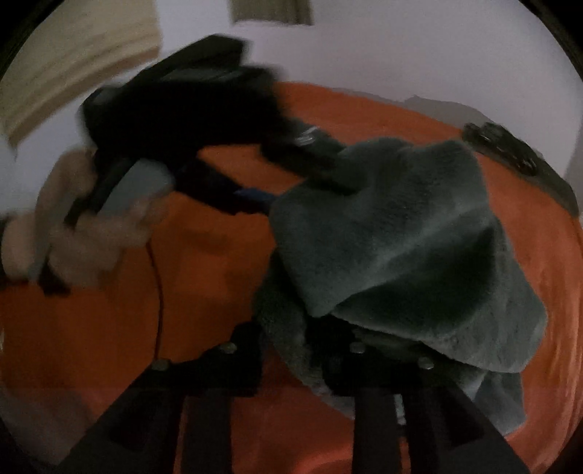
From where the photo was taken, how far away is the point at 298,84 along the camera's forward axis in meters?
0.861

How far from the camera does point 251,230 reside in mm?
306

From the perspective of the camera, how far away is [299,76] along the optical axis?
3.270ft

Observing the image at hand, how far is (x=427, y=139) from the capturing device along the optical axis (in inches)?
18.15

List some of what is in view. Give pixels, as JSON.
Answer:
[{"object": "fuzzy dark green cloth", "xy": [397, 233]}, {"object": "orange bed cover", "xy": [204, 277]}]

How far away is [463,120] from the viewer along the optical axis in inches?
28.10

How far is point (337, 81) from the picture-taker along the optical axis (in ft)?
3.295

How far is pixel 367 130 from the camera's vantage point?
1.565 ft
